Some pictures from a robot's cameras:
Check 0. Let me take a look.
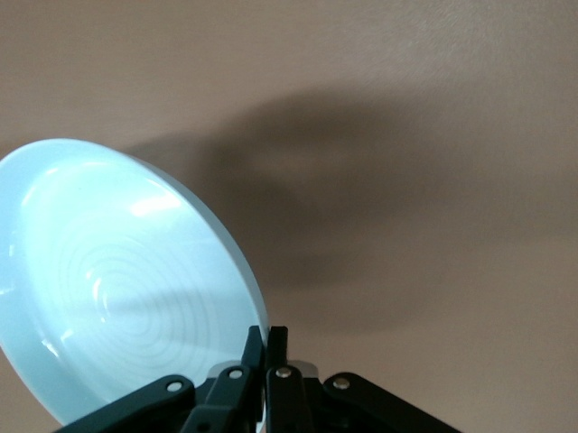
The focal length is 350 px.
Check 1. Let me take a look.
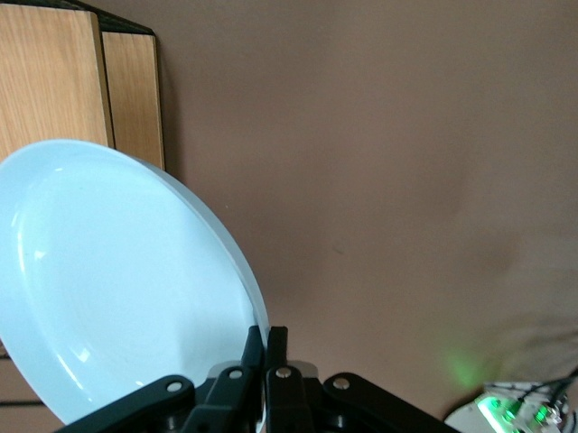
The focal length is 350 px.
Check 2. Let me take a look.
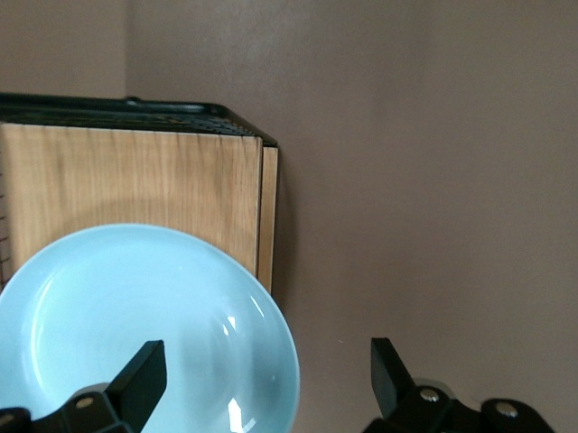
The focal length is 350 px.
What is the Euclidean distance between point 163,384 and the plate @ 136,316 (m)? 0.071
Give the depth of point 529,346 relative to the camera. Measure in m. 0.380
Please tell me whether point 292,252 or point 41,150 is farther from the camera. point 292,252
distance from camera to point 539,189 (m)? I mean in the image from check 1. 0.499
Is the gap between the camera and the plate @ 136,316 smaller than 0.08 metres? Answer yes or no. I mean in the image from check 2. No.
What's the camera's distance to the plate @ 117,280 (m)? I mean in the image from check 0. 0.189
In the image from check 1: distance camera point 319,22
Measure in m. 0.407
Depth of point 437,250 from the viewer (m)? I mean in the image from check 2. 0.366
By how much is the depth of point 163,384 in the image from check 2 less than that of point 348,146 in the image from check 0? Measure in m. 0.082
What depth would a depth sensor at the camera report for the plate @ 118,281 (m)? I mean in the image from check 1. 0.185
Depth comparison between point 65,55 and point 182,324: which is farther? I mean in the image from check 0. point 65,55
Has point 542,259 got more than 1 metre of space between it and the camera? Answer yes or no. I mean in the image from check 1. No.
